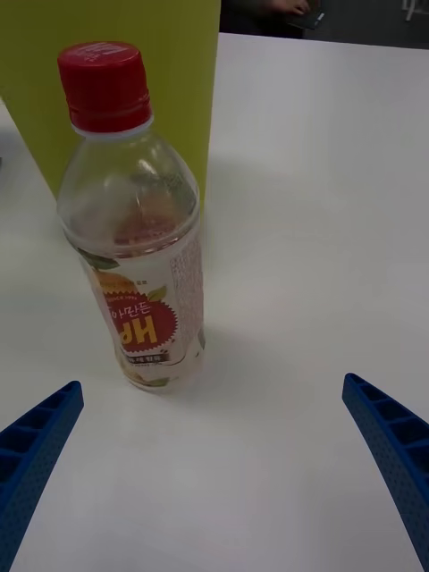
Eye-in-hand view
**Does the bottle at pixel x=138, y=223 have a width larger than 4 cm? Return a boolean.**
true

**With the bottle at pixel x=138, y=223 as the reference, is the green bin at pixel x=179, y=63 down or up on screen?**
up

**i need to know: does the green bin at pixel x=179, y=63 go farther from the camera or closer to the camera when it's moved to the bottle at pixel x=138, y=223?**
closer

